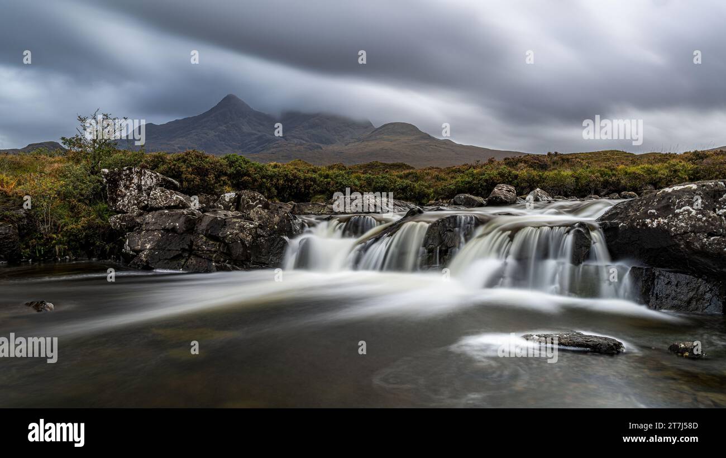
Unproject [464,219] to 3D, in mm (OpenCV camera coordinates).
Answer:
(3494, -335, 12430)

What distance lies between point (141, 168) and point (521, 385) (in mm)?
16665

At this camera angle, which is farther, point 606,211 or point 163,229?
point 163,229

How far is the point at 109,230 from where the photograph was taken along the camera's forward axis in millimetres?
15531

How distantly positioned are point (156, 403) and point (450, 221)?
10171 mm

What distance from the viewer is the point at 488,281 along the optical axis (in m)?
10.3

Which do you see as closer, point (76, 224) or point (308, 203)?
point (76, 224)

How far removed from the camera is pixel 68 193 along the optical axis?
1672cm

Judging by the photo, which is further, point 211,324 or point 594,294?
point 594,294

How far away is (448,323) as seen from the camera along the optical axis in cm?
718

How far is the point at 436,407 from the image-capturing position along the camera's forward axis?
152 inches

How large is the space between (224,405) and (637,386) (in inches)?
187

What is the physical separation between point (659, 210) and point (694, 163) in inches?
1098

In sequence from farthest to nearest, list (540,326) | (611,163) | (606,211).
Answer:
1. (611,163)
2. (606,211)
3. (540,326)

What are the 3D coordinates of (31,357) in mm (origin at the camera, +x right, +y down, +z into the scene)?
(-4857, 1878, 5312)

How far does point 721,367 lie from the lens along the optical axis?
4.83 m

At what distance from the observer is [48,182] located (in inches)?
614

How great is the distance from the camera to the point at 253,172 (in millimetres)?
22266

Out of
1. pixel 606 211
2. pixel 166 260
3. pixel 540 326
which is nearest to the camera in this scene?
pixel 540 326

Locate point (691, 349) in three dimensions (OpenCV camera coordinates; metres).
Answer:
(4.73, 1.73, 5.21)

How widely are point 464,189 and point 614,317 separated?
19618 millimetres

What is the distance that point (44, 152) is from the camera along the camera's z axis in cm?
3209
